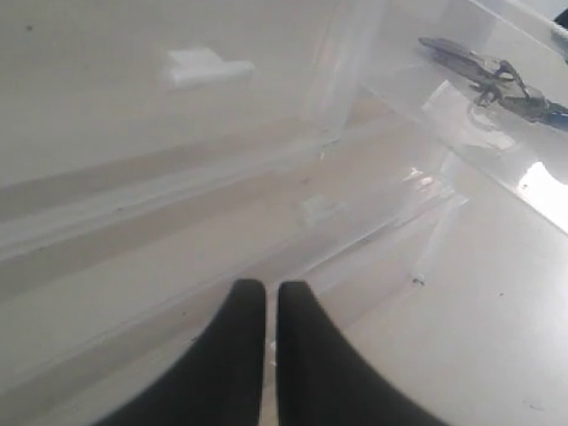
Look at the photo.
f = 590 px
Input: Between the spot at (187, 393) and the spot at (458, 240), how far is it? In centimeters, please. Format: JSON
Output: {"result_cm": 42.7}
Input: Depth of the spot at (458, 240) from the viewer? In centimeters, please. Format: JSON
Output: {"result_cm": 47.6}
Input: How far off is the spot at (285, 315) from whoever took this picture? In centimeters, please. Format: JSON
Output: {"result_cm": 10.2}
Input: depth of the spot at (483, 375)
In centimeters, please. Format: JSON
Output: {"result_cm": 35.7}
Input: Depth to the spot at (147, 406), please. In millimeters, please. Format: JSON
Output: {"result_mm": 75}
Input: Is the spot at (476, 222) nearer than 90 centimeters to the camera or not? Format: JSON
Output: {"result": true}
